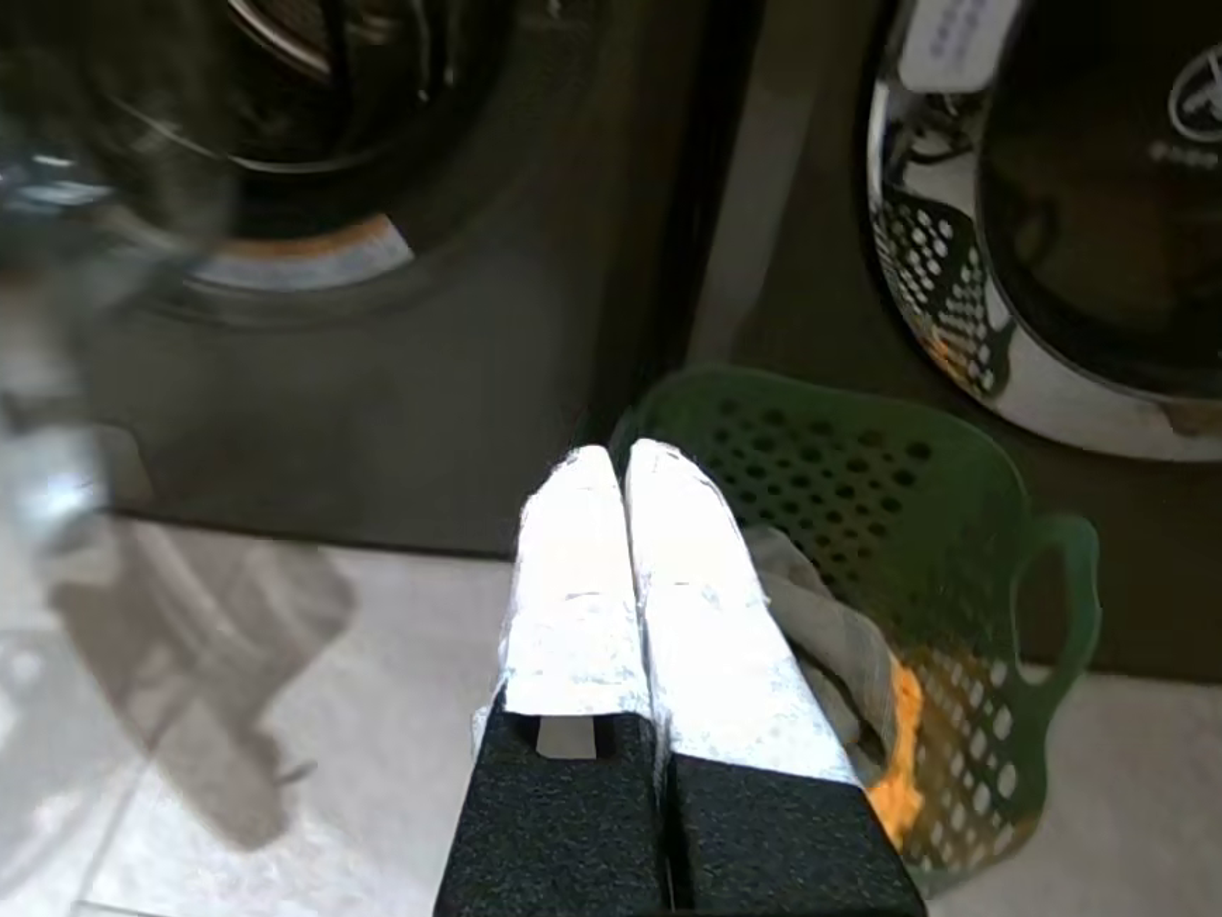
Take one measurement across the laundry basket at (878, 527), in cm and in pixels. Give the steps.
True span: about 33.2 cm
Opposite edges: (771, 374), (1045, 763)
Span in pixels = sqrt((1045 - 771)^2 + (763 - 374)^2) = 476 px
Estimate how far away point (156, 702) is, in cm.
83.5
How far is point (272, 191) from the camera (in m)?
0.667
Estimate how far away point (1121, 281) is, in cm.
61.7
